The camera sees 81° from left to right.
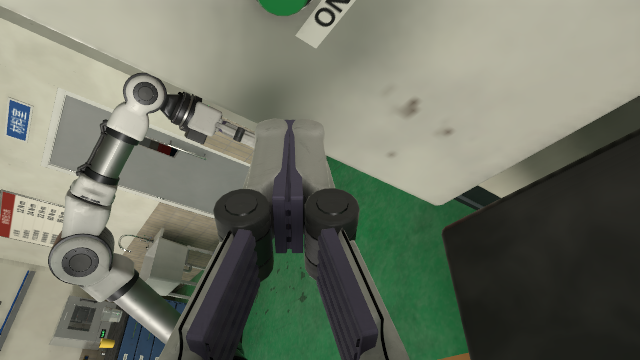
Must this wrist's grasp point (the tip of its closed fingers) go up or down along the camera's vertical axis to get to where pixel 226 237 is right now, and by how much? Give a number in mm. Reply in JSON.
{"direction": "down", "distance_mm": 19}

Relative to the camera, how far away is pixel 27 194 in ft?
12.36

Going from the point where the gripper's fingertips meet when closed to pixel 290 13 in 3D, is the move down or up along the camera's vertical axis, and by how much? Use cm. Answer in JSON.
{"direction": "up", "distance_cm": 6.3}

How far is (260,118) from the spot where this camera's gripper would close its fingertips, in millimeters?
92

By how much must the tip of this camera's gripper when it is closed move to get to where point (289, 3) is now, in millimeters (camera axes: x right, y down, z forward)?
(-1, -66, 15)

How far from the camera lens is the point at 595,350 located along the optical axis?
8.18 inches

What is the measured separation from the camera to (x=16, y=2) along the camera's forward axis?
0.16 meters

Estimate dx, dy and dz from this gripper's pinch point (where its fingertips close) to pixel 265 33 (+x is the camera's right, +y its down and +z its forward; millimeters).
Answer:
(-15, -64, 40)

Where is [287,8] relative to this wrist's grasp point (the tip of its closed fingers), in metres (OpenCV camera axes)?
(-0.002, -0.065, 0.016)

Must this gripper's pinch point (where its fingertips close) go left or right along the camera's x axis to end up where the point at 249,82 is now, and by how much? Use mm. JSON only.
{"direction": "left", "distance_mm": 26}

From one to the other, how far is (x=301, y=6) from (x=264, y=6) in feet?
0.05

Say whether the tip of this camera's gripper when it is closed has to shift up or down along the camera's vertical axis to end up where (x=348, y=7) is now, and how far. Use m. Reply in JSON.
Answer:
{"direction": "up", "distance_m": 0.071}

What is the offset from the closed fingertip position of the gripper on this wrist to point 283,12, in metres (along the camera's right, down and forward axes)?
(-0.004, -0.064, 0.018)

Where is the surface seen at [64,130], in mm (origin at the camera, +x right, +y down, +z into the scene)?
(-2077, -402, 3072)

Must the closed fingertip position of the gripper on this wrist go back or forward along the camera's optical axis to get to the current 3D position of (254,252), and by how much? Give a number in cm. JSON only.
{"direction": "back", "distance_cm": 3.7}

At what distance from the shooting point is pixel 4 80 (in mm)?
2640

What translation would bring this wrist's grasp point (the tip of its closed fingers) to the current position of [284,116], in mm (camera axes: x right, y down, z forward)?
(-10, -32, 83)

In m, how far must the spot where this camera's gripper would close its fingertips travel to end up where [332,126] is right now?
0.10
